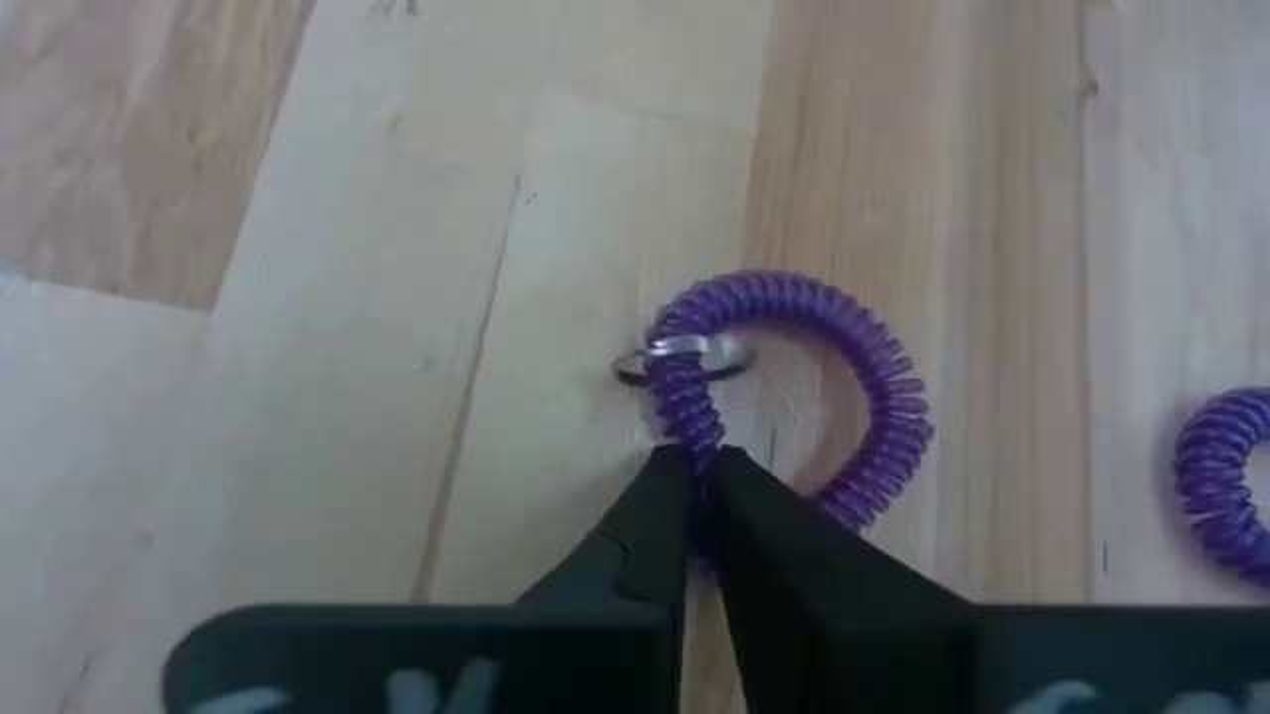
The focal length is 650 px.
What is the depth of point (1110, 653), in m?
0.04
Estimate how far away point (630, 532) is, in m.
0.07
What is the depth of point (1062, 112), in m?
0.12
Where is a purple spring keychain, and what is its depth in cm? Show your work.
Pixel: (1219, 437)
Edges: (1221, 395), (1221, 562)
Size in pixels = 562 - 395 = 167 px
Physical size ~ 3.0 cm
Distance = focal length * physical size / size in pixels = 650 * 3.0 / 167 = 11.7 cm
